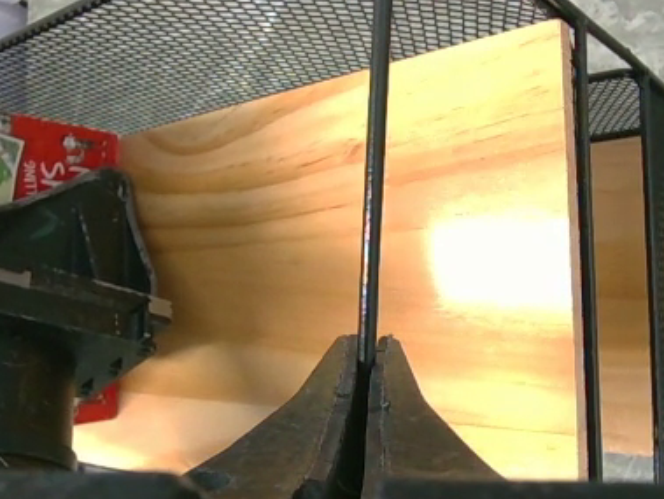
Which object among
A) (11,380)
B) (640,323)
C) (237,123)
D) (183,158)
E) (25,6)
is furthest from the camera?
(25,6)

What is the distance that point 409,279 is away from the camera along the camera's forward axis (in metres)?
0.215

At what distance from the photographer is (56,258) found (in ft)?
0.863

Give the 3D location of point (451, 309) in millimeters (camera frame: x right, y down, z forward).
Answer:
(36, 18, 205)

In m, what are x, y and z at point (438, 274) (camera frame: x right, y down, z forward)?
(0.033, 0.008, 0.208)

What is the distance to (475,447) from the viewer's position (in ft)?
0.647

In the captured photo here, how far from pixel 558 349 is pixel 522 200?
4.3 centimetres

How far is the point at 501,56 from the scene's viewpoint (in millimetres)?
197

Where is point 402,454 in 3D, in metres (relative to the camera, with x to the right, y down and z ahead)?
(0.009, 0.025, 0.083)

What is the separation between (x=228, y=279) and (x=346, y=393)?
0.168 m

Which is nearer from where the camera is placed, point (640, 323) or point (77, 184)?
point (77, 184)

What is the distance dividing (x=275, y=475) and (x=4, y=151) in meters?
0.239

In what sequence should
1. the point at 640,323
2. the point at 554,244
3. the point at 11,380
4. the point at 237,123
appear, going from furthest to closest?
the point at 640,323
the point at 237,123
the point at 11,380
the point at 554,244

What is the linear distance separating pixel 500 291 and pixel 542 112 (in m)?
0.052

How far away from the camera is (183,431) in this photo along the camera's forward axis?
28.5cm

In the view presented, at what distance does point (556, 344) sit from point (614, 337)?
0.509ft

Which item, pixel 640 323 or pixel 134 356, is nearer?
pixel 134 356

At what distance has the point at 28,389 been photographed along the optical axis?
0.689 feet

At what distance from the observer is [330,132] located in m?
0.240

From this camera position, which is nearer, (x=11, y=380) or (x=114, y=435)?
(x=11, y=380)

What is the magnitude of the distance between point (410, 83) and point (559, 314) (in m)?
0.087

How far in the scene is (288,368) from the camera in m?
0.247

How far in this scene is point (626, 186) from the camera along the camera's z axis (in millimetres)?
318
